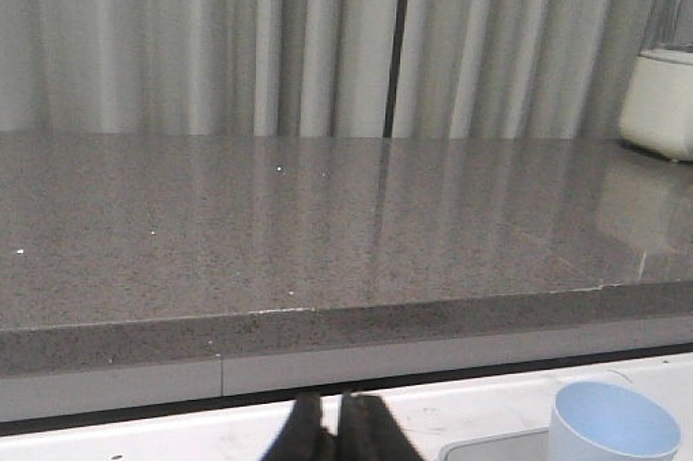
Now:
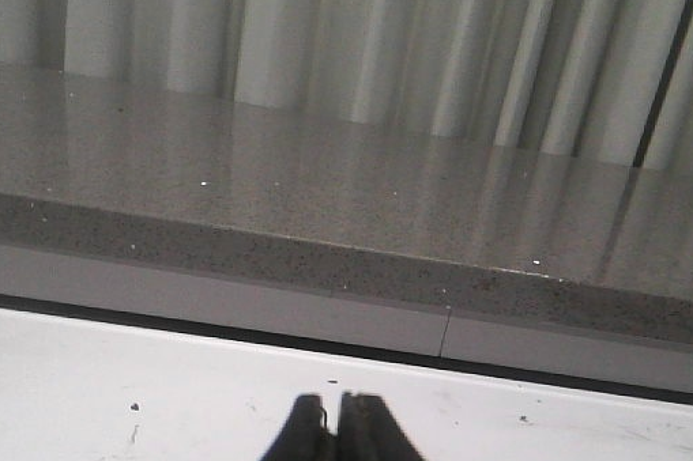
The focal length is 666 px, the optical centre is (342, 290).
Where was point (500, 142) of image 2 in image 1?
[260, 132]
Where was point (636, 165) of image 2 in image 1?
[386, 135]
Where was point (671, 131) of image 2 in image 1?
[411, 99]
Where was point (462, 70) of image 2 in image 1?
[206, 67]
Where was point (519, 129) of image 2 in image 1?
[275, 117]
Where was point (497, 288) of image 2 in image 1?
[258, 329]
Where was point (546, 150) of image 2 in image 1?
[304, 133]
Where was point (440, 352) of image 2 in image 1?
[221, 392]
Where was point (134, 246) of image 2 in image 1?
out of view
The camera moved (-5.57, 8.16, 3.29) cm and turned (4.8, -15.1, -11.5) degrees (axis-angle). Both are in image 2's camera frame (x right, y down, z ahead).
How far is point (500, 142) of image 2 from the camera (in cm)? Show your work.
Match in image 1: (260, 132)
Lens distortion: small
Without the rotation = (260, 132) rotated by (-4.8, 15.1, 11.5) degrees = (463, 193)
Shift in y = 193 - 142 = 51 px
Pixels from centre = 193 - 290 = -97 px
Depth = (focal length * move down - pixels from centre * move ahead) / shift = (666 * 8.16 - (-97) * 3.29) / 51 = (5434.56 - (-319.13)) / 51 = 5753.69 / 51 = 112.8 cm
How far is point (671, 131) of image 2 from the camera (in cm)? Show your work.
Match in image 1: (411, 99)
Lens distortion: small
Without the rotation = (411, 99) rotated by (-4.8, 15.1, 11.5) degrees = (628, 183)
Shift in y = 183 - 131 = 52 px
Pixels from centre = 183 - 290 = -107 px
Depth = (focal length * move down - pixels from centre * move ahead) / shift = (666 * 8.16 - (-107) * 3.29) / 52 = (5434.56 - (-352.03)) / 52 = 5786.59 / 52 = 111.3 cm
